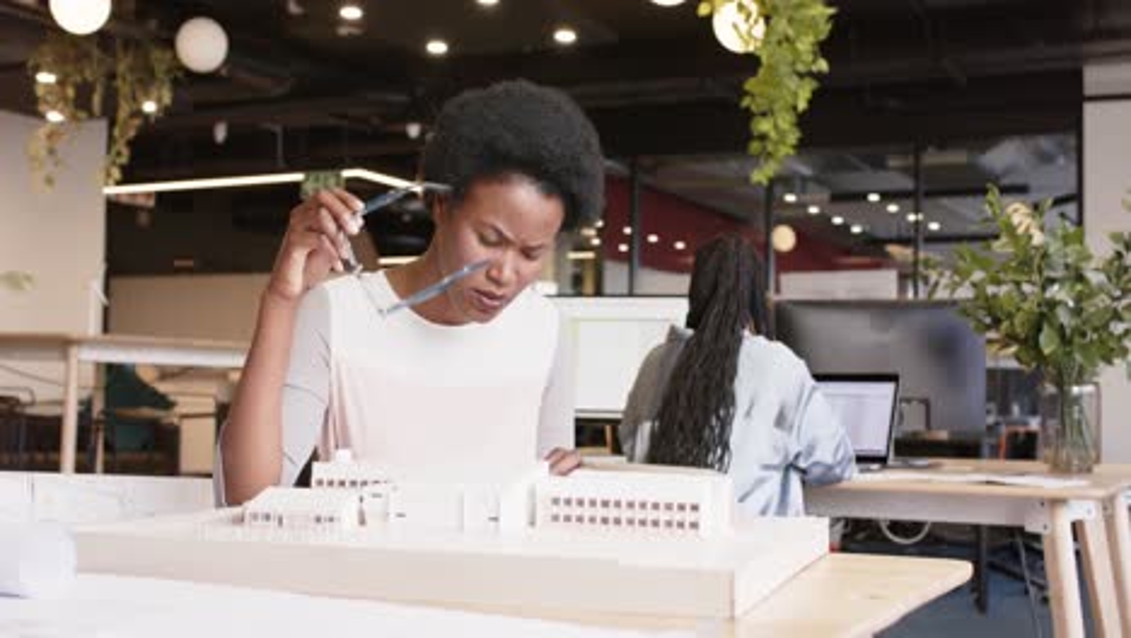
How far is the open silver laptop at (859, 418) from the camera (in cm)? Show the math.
Edge pixels: (858, 373), (858, 464)
Real span ≈ 25.1 cm
Span in pixels = 464 - 373 = 91 px
Focal length ≈ 1420 px
Distance = focal length * real span / span in pixels = 1420 * 25.1 / 91 = 391.7 cm
